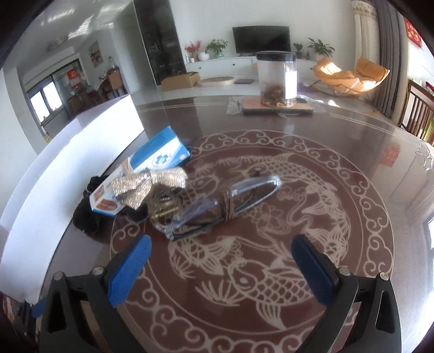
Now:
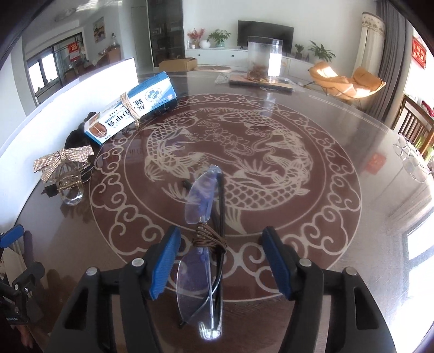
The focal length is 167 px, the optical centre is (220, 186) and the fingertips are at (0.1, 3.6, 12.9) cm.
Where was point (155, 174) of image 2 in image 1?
[183, 269]
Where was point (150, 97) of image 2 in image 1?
[159, 163]
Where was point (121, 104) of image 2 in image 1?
[125, 176]
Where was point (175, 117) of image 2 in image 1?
[191, 177]
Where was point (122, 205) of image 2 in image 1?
[157, 305]
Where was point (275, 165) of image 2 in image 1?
[314, 242]
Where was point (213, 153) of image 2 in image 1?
[245, 236]
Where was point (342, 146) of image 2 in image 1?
[376, 188]
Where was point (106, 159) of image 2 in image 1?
[123, 240]
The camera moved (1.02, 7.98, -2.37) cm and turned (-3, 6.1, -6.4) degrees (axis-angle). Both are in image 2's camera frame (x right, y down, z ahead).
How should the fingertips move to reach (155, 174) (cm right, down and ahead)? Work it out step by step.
Match in image 1: (183, 269)
Lens distortion: too large to triangulate
Depth ≈ 16.6 cm
Right of the camera ≈ -6.8 cm
Down from the camera ≈ -1.2 cm
Offset = (right, down, depth) − fingertips = (-6.8, -1.2, 16.6) − (0.1, 3.6, 12.9) = (-6.9, -4.8, 3.7) cm
Is that point where the fingertips would close? no
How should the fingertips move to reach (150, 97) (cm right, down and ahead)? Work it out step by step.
Match in image 1: (159, 163)
Lens distortion: too large to triangulate
Depth ≈ 19.1 cm
Right of the camera ≈ -9.5 cm
Down from the camera ≈ -12.1 cm
Offset = (right, down, depth) − fingertips = (-9.5, -12.1, 19.1) − (0.1, 3.6, 12.9) = (-9.6, -15.7, 6.2) cm
Is that point where the fingertips would close? no
